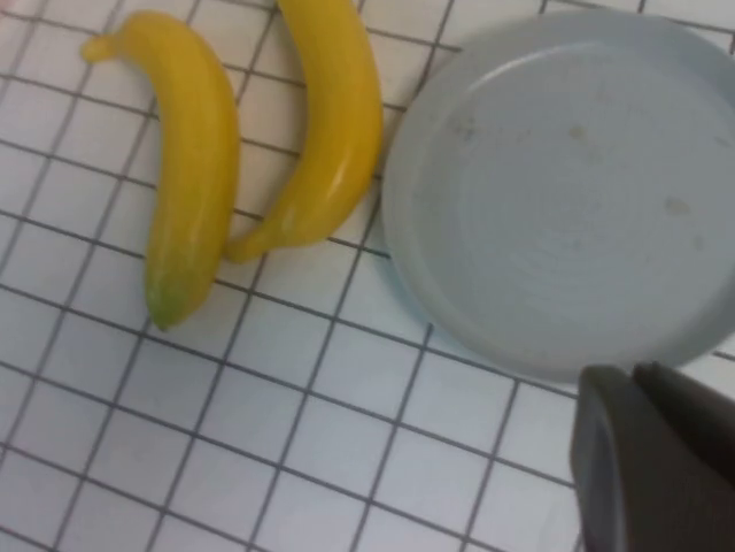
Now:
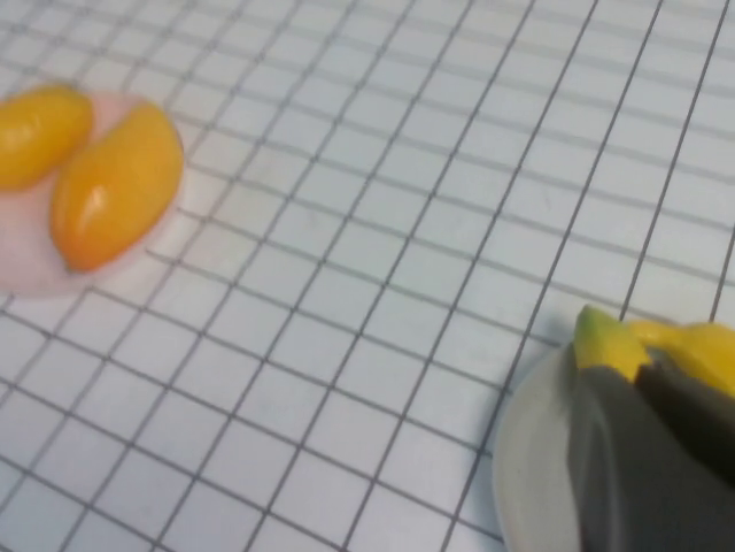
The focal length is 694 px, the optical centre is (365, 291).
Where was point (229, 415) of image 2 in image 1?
[114, 176]
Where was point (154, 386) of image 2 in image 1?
[30, 154]
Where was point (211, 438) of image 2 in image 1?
[101, 202]
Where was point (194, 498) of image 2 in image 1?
[97, 265]
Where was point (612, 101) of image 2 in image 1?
out of view
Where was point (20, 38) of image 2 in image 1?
out of view
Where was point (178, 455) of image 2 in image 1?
[71, 224]
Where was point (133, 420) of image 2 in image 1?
[17, 193]
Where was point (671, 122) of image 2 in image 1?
out of view
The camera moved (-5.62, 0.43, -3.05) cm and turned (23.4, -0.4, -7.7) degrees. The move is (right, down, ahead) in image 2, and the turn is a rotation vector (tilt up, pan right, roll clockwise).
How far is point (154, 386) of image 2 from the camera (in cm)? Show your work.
Same point in image 1: (30, 154)
Lens distortion: small
Without the rotation = (30, 154) rotated by (-23.4, 0.4, 7.7) degrees = (41, 397)
Parallax in x = 41 - 154 = -113 px
Pixels from centre = 41 - 365 = -324 px
Depth = (focal length · move right - pixels from centre · move ahead) / parallax = (694 · (-5.62) - (-324) · (-3.05)) / (-113) = (-3900.28 - 988.2) / (-113) = -4888.48 / (-113) = 43.3 cm
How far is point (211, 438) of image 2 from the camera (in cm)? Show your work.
Same point in image 1: (101, 202)
Lens distortion: small
Without the rotation = (101, 202) rotated by (-23.4, 0.4, 7.7) degrees = (96, 454)
Parallax in x = 96 - 211 = -115 px
Pixels from centre = 96 - 365 = -269 px
Depth = (focal length · move right - pixels from centre · move ahead) / parallax = (694 · (-5.62) - (-269) · (-3.05)) / (-115) = (-3900.28 - 820.45) / (-115) = -4720.73 / (-115) = 41.0 cm
